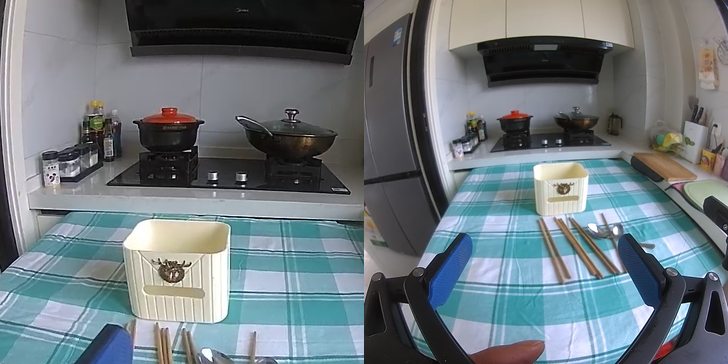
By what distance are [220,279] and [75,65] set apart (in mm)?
1127

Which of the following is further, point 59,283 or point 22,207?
point 22,207

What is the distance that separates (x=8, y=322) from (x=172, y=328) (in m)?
0.298

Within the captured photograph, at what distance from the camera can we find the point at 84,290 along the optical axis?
2.089 feet

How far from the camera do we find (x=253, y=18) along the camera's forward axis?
1204mm

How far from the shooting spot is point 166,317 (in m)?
0.537

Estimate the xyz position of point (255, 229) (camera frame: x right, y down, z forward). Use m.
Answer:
(0.185, 0.121, 0.875)

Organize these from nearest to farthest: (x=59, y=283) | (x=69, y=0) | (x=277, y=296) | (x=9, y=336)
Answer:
(x=9, y=336), (x=277, y=296), (x=59, y=283), (x=69, y=0)

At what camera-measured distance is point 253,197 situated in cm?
96.3

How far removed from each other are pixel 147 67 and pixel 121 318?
116.8cm

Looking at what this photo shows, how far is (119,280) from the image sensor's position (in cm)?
66.9

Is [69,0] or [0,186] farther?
[69,0]

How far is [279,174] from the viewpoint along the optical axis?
1141mm

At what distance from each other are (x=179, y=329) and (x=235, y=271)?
0.680 ft

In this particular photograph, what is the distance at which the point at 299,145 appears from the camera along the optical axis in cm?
105.6

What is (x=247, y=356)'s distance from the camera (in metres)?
0.447

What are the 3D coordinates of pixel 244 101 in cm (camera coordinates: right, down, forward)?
(24.8, -33.6, 144.1)

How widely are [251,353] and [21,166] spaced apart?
2.878 feet

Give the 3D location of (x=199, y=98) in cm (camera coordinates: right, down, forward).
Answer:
(6.5, -35.2, 147.3)

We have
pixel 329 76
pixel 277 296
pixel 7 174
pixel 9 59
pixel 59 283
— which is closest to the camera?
pixel 277 296

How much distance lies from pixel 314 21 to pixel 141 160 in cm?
80.6

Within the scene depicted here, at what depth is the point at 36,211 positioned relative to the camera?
42.67 inches

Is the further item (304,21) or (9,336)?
(304,21)
